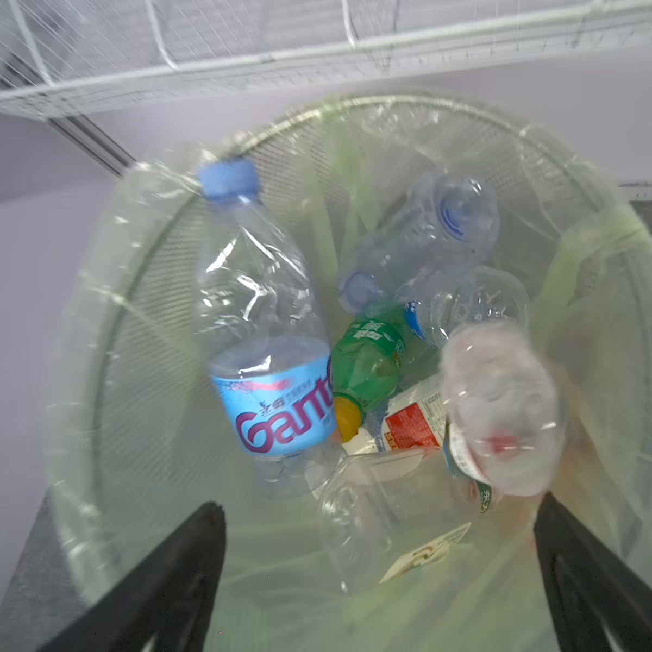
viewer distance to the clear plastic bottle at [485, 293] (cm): 22.5
